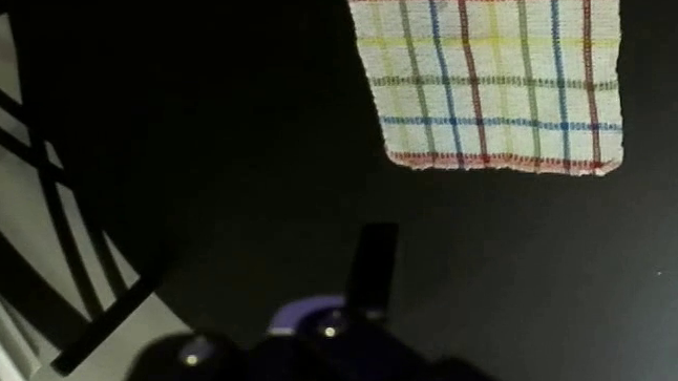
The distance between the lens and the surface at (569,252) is 79.3 cm.
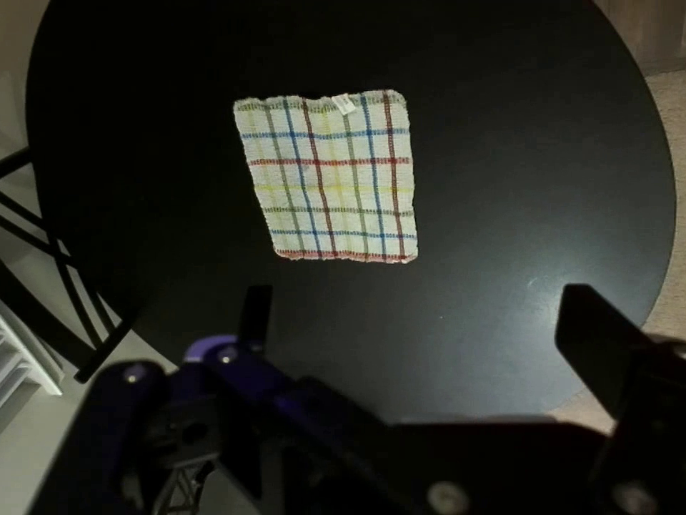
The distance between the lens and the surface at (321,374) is 109.3 cm.
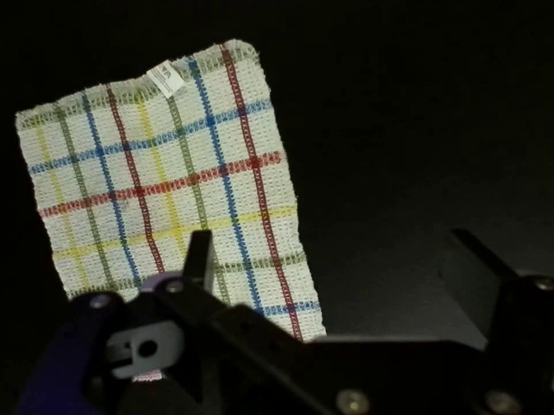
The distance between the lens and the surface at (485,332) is 13.6 cm.
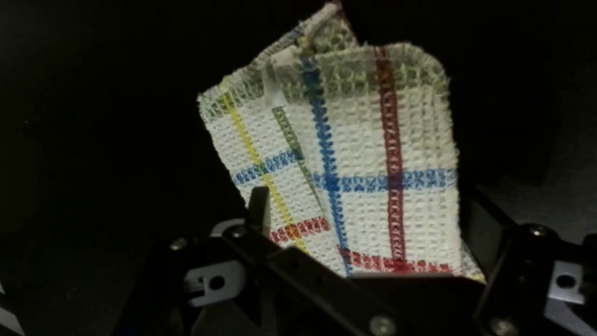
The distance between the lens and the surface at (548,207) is 15.3 cm.
